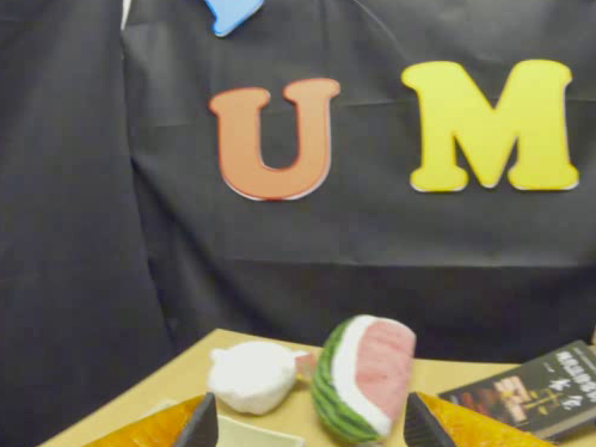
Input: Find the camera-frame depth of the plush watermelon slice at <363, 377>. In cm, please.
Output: 49.7
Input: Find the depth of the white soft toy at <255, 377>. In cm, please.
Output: 55.9
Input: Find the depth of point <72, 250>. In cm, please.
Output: 86.6
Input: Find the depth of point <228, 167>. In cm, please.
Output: 92.6
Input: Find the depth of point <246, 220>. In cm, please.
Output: 92.6
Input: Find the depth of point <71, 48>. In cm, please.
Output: 81.3
